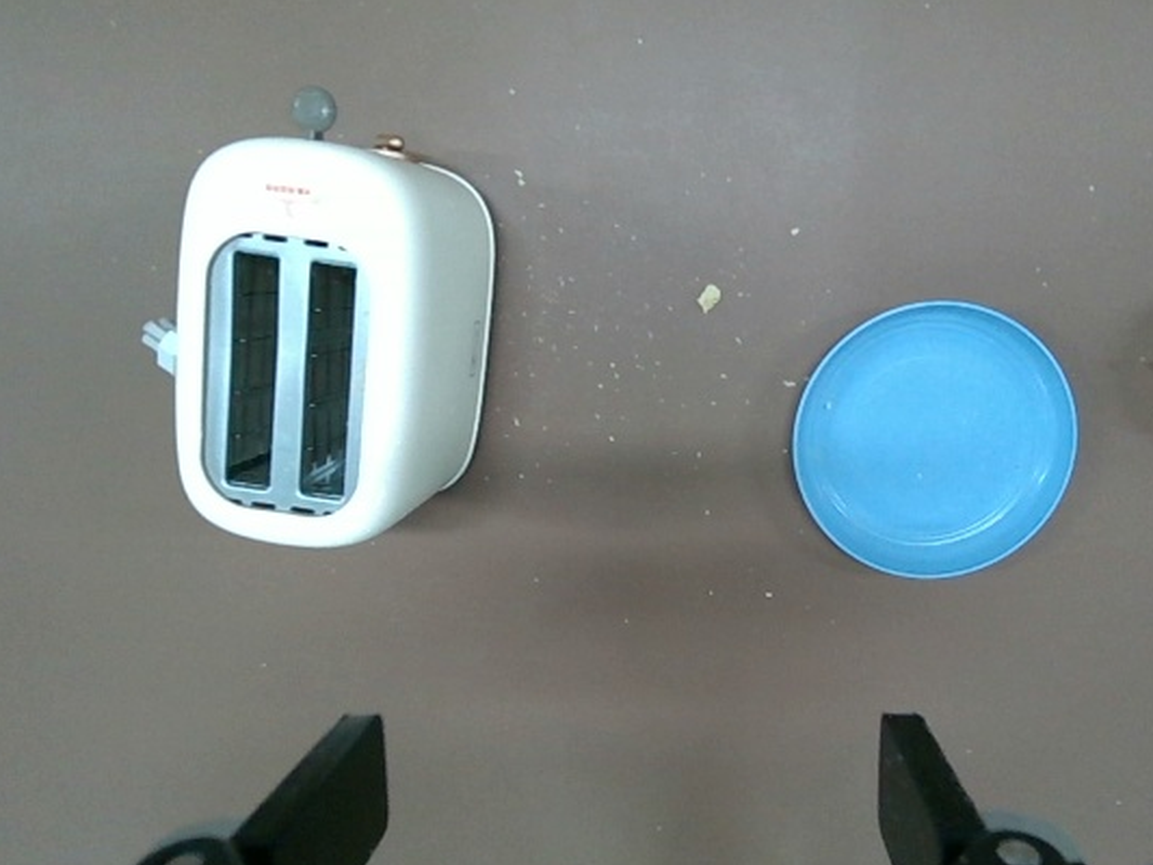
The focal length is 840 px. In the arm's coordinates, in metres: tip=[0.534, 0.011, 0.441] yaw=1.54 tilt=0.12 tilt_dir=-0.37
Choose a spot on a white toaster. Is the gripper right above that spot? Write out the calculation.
White toaster: at (323, 351)
Going straight down, the gripper lands at: (700, 375)
Gap right in the image ~ -0.211 m
Gap up in the image ~ 0.038 m
Image right, in the arm's axes = (cos(yaw), sin(yaw)) = (cos(1.54), sin(1.54)) = (0.031, 1.000)
Image up, in the arm's axes = (-sin(yaw), cos(yaw)) = (-1.000, 0.031)
Move = gap right * image right + gap up * image up = -0.211 * (0.031, 1.000) + 0.038 * (-1.000, 0.031) = (-0.045, -0.210) m
New position = tip + move = (0.534, 0.011) + (-0.045, -0.210) = (0.489, -0.199) m
Length of the move = sqrt((-0.045)**2 + (-0.210)**2) = 0.215 m
Lined up (within 0.02 m)? 0.215 >= 0.02, so no
